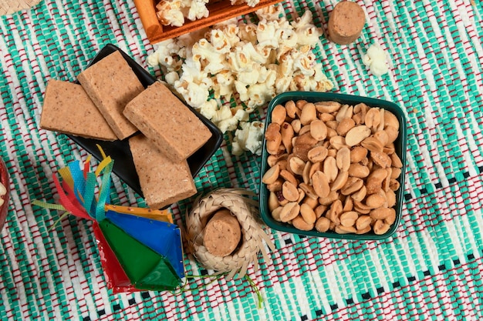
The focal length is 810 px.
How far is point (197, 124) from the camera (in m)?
0.631
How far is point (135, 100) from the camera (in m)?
0.620
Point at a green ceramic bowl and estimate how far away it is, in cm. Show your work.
Position in the image: (344, 101)
Edge pixels: (305, 235), (361, 96)
Span in pixels = √((361 − 305)² + (235 − 96)²) = 150 px
True span ≈ 11.9 cm
Distance from the camera = focal length × true span ÷ span in pixels = 810 × 11.9 ÷ 150 = 64.3 cm
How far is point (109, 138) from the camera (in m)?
0.643
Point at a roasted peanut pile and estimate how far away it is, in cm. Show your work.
Position in the image: (332, 166)
Edge pixels: (272, 120), (394, 215)
Span in pixels = √((394 − 272)² + (215 − 120)²) = 155 px
True span ≈ 12.1 cm
Distance from the camera = focal length × true span ÷ span in pixels = 810 × 12.1 ÷ 155 = 63.2 cm
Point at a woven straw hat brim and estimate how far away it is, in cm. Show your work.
Position in the image: (247, 230)
Edge pixels: (209, 194), (245, 272)
Span in pixels = √((245 − 209)² + (272 − 194)²) = 86 px
True span ≈ 6.9 cm
Distance from the camera = focal length × true span ÷ span in pixels = 810 × 6.9 ÷ 86 = 65.0 cm
